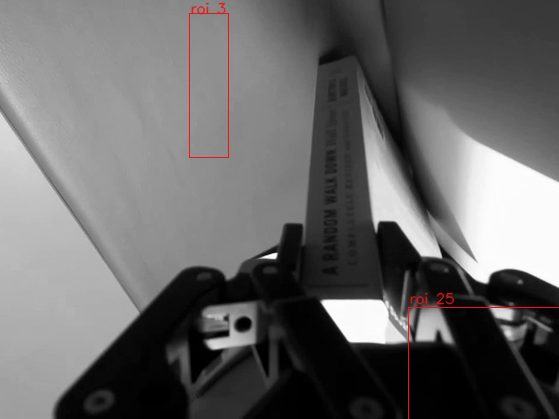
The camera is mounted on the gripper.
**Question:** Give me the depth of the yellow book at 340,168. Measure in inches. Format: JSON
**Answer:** {"estimate_in": 7.9}

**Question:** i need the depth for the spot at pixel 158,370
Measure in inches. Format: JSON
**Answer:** {"estimate_in": 3.4}

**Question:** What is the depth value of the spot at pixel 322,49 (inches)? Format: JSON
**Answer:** {"estimate_in": 12.5}

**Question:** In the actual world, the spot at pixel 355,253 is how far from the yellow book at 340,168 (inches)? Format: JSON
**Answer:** {"estimate_in": 2.2}

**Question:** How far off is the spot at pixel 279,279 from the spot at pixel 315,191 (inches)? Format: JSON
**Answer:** {"estimate_in": 3.0}

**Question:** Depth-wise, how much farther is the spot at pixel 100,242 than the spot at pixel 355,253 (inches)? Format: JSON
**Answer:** {"estimate_in": 6.8}

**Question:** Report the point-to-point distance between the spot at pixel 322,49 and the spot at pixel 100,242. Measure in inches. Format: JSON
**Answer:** {"estimate_in": 8.8}

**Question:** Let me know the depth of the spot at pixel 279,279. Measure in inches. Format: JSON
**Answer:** {"estimate_in": 4.8}

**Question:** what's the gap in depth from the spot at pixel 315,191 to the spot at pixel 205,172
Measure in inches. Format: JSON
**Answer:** {"estimate_in": 5.6}

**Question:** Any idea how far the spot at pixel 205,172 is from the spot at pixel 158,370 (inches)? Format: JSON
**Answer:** {"estimate_in": 10.1}

